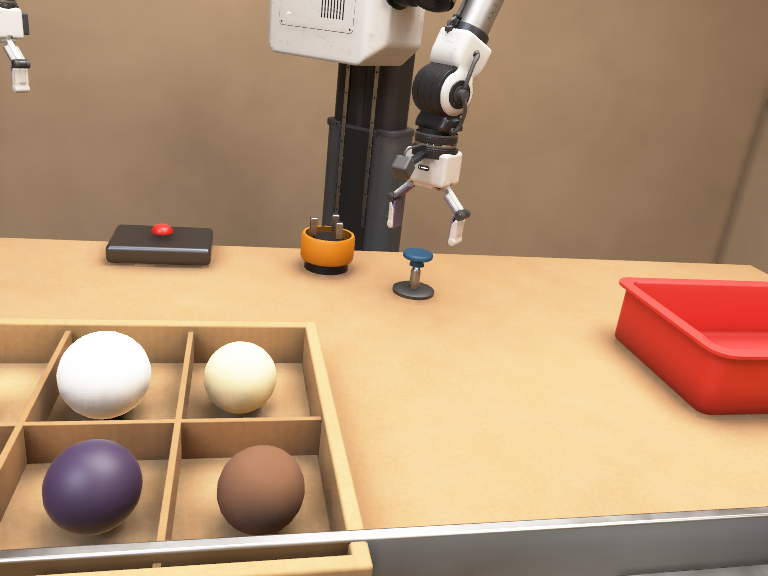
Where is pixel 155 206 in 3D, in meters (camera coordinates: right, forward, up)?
(-0.785, 2.300, 0.280)

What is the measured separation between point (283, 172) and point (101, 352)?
5.836 ft

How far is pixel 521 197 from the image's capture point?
8.382 feet

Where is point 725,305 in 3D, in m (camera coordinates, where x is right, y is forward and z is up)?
(0.519, 1.018, -0.027)

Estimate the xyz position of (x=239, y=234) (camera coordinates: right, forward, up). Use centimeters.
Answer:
(-51.7, 239.6, 19.1)

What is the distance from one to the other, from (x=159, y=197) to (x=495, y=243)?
1251 mm

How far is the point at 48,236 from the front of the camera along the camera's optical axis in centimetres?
226.9

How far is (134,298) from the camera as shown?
3.112ft

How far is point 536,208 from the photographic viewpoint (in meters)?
2.58

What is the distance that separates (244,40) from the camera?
215.2cm

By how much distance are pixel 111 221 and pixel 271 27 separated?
1.10 metres

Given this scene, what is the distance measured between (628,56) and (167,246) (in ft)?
6.51

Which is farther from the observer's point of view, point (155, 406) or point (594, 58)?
point (594, 58)

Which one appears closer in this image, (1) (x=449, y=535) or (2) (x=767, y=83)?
(1) (x=449, y=535)

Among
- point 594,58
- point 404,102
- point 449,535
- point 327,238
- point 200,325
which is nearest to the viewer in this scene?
point 449,535

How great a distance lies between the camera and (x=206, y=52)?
2.14 m

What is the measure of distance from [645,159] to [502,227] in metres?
0.61

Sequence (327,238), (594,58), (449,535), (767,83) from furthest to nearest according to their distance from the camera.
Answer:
(767,83) → (594,58) → (327,238) → (449,535)

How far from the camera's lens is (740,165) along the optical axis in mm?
2688

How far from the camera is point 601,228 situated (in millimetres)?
2675

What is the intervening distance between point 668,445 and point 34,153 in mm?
2111

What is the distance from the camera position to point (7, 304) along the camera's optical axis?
88.9cm

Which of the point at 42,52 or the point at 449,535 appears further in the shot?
the point at 42,52
